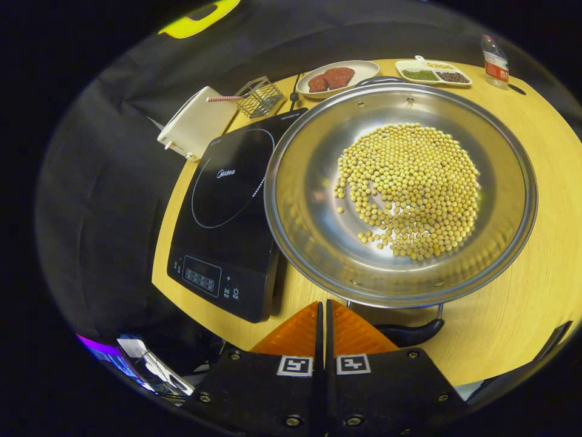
Q: Give the depth of the white toaster located at x=192, y=124 relative to the camera.
A: Around 0.401 m.
Q: Give the depth of the spot at x=472, y=203 relative to the camera.
A: Around 0.137 m.
Q: Give the depth of the spot at x=210, y=269 relative to the camera.
A: Around 0.270 m.
Q: Give the depth of the black induction cooktop located at x=222, y=218 relative to the camera.
A: Around 0.285 m.
Q: Give the depth of the spot at x=230, y=158 relative to the camera.
A: Around 0.335 m.
